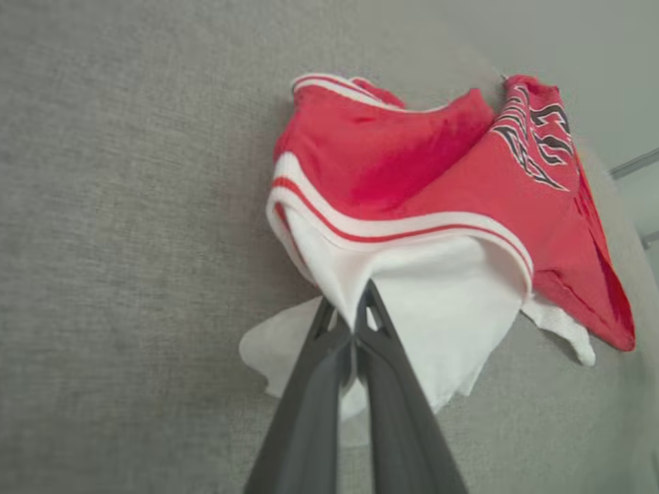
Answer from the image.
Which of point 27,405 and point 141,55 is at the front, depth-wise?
point 27,405
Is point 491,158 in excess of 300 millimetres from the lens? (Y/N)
N
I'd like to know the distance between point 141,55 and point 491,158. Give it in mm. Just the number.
168
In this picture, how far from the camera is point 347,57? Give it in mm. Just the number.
215
